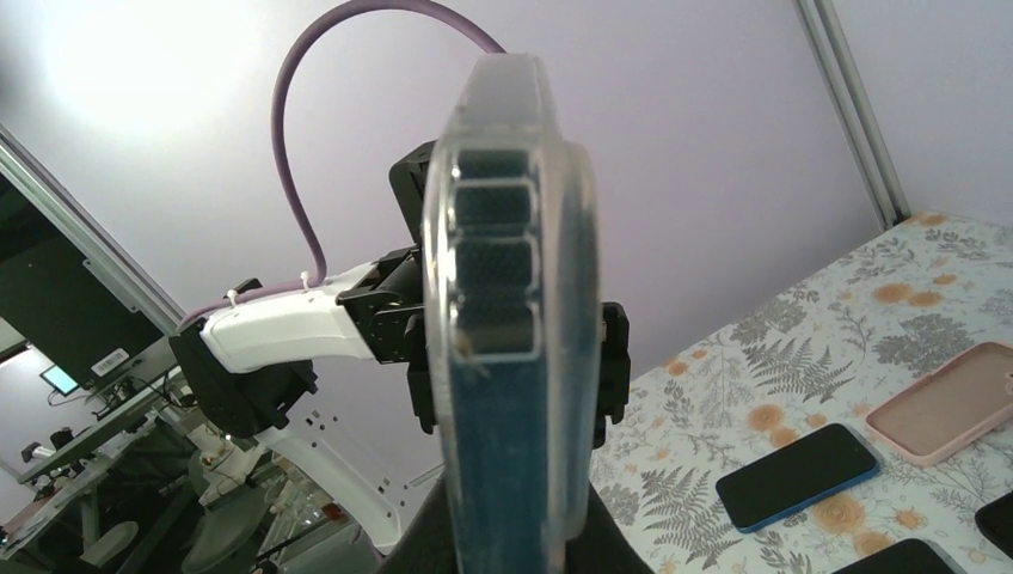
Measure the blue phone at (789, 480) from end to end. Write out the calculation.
True size ≈ 15.0 cm
Edges: (727, 511), (865, 443)
Apparent size = √((865 − 727)² + (511 − 443)²) = 154 px
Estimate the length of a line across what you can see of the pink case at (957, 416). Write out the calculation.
True size ≈ 8.1 cm
Edges: (930, 372), (973, 442)
Apparent size = √((973 − 930)² + (442 − 372)²) = 82 px
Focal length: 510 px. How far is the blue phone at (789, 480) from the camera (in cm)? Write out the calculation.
Depth = focal length × true size / apparent size = 510 × 15.0 / 154 = 49.7 cm
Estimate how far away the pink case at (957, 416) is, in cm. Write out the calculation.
Depth = focal length × true size / apparent size = 510 × 8.1 / 82 = 50.4 cm
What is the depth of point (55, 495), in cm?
310.6
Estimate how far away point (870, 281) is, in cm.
68.4
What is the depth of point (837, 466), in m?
0.496
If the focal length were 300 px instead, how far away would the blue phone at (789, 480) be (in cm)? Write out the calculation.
Depth = focal length × true size / apparent size = 300 × 15.0 / 154 = 29.2 cm
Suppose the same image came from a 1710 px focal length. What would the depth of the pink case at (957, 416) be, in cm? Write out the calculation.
Depth = focal length × true size / apparent size = 1710 × 8.1 / 82 = 168.9 cm
